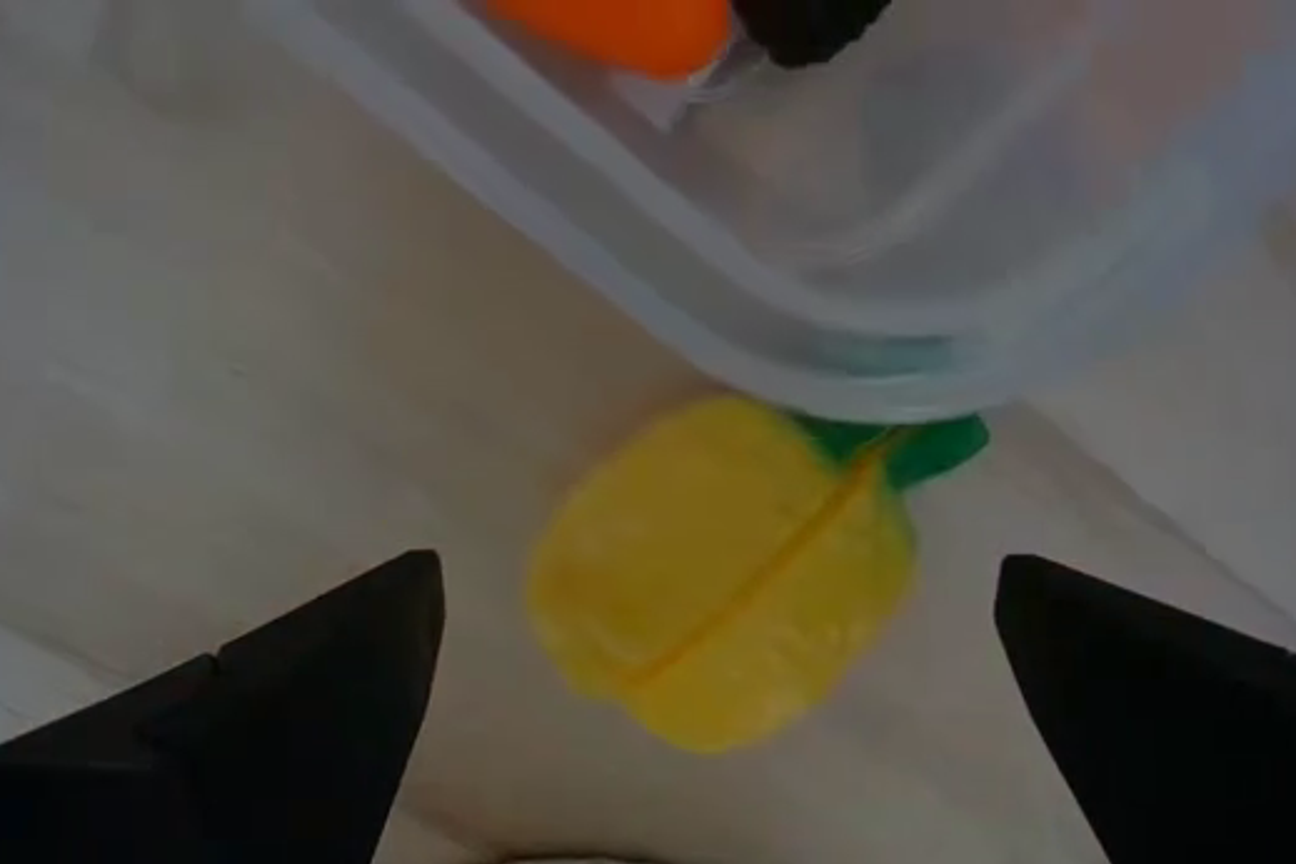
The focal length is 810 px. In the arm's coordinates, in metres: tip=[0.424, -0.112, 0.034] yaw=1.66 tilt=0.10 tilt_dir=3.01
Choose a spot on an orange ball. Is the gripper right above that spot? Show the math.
Orange ball: at (672, 48)
Where the gripper would land: (727, 598)
Gap right in the image ≈ -0.007 m
Gap up in the image ≈ 0.068 m
Image right, in the arm's axes = (cos(yaw), sin(yaw)) = (cos(1.66), sin(1.66)) = (-0.089, 0.996)
Image up, in the arm's axes = (-sin(yaw), cos(yaw)) = (-0.996, -0.089)
Move = gap right × image right + gap up × image up = -0.007 × (-0.089, 0.996) + 0.068 × (-0.996, -0.089) = (-0.067, -0.013) m
Goal = tip + move = (0.424, -0.112) + (-0.067, -0.013) = (0.357, -0.125) m
Distance to move = √((-0.067)² + (-0.013)²) = 0.068 m
Lined up (within 0.02 m)? 0.068 ≥ 0.02, so no
